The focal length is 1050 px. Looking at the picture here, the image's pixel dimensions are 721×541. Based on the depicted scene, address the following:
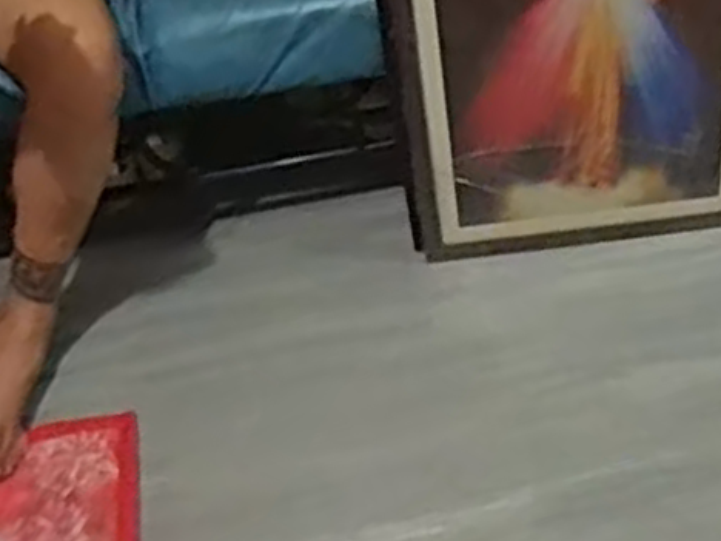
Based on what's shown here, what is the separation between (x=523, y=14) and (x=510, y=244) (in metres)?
0.340

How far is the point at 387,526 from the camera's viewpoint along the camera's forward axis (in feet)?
4.016

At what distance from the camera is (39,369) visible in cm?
142.0

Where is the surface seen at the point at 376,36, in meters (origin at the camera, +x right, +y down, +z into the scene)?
(0.024, -0.284, 1.280)

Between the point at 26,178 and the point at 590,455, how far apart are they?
741mm

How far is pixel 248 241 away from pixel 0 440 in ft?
1.336

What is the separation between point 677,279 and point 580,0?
408 millimetres

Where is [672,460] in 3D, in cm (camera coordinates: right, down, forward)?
(38.8, 23.5, 127.0)

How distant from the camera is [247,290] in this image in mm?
1469

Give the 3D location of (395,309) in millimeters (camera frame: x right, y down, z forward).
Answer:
(52, 51, 1430)

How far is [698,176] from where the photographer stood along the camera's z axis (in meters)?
1.376

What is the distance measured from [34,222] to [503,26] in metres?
0.595

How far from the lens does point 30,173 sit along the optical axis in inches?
50.67

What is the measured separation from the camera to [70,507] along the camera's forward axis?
1.309 metres

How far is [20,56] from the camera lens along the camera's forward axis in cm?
122.5

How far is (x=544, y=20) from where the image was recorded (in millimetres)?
1252

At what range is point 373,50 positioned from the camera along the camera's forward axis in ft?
4.240
